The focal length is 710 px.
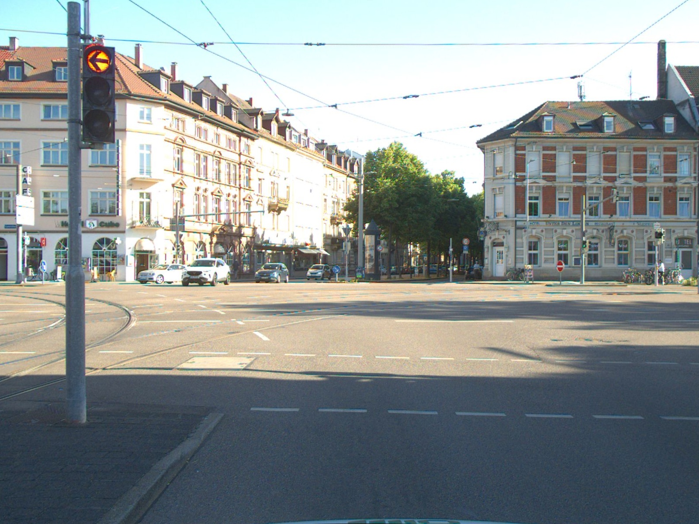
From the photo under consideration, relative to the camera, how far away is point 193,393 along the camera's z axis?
769cm

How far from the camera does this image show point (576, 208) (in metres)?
57.5

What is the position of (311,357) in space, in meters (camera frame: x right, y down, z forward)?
(-0.56, 1.35, 10.46)

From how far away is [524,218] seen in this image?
57.3m

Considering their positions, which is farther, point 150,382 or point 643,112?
point 643,112

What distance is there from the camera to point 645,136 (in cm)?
5691

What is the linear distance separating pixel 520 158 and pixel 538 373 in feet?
165

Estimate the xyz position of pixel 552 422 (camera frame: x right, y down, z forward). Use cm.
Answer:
(195, 147, 673)

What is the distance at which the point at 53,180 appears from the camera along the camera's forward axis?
57.7 meters

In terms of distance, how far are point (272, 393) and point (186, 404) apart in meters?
1.05

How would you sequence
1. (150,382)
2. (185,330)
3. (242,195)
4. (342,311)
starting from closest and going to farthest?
(150,382) < (185,330) < (342,311) < (242,195)

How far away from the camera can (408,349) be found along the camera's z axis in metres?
11.5

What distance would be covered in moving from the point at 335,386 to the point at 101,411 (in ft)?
8.83

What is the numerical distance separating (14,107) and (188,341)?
53.4m

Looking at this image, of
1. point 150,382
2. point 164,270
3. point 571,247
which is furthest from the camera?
point 571,247

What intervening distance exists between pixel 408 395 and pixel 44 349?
645 cm

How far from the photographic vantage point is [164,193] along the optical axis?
196 ft

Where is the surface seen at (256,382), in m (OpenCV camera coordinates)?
(-1.10, 1.36, 8.41)

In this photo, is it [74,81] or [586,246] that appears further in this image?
[586,246]

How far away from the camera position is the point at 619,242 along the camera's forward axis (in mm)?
58087

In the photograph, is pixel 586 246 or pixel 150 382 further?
pixel 586 246

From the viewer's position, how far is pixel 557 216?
57.4m

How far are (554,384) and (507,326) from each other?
687 cm
